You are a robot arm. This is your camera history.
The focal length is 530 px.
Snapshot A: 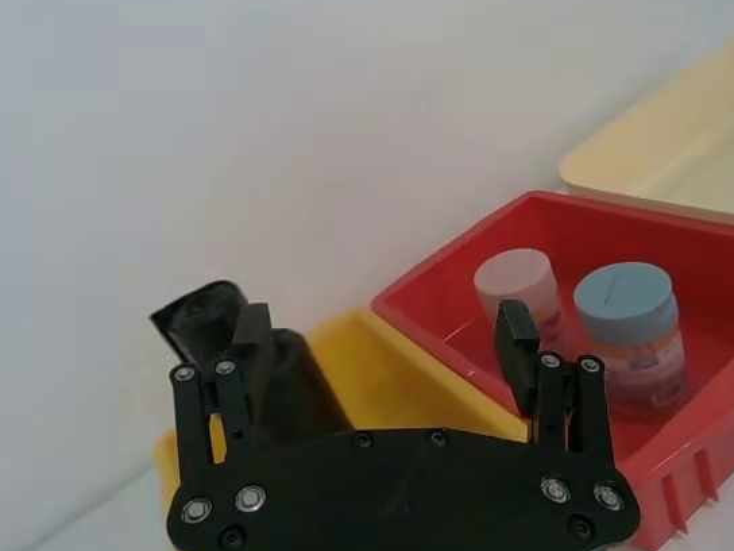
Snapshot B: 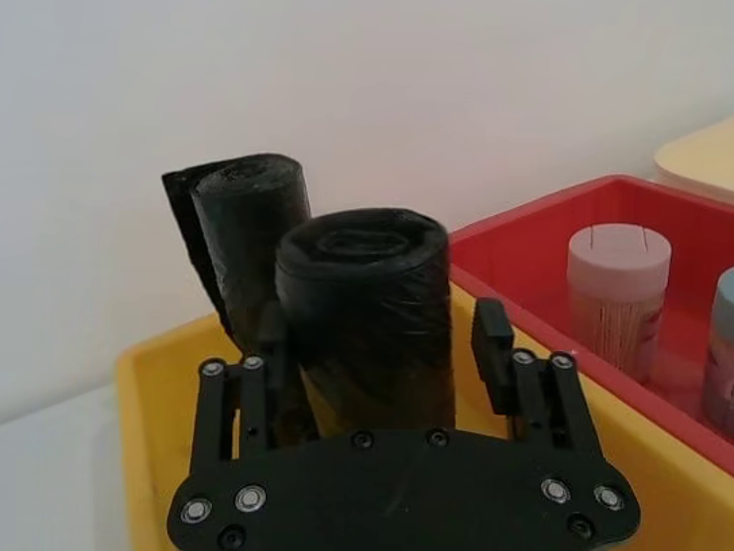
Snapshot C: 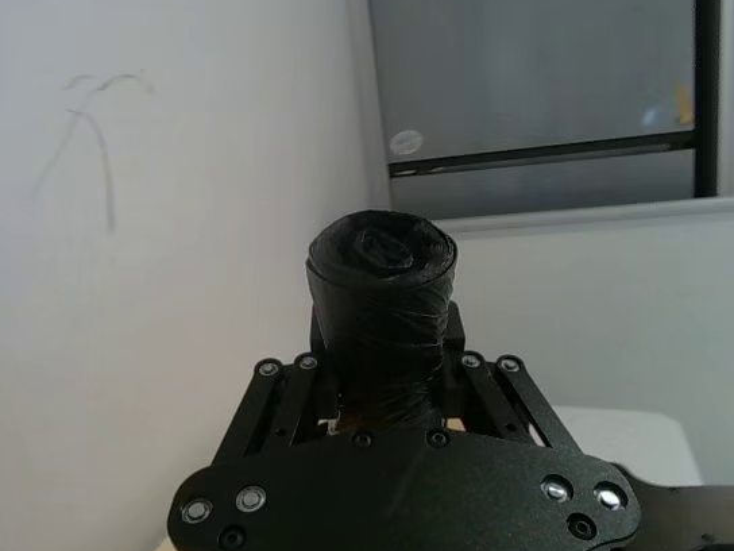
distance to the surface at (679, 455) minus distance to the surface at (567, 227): -14 cm
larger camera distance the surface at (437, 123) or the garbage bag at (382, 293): the surface at (437, 123)
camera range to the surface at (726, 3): 85 cm
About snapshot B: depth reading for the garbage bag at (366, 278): 14 cm
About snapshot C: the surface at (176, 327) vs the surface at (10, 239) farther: the surface at (176, 327)
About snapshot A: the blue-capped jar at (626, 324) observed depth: 27 cm
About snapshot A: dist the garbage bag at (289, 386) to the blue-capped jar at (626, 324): 17 cm
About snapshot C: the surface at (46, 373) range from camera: 42 cm
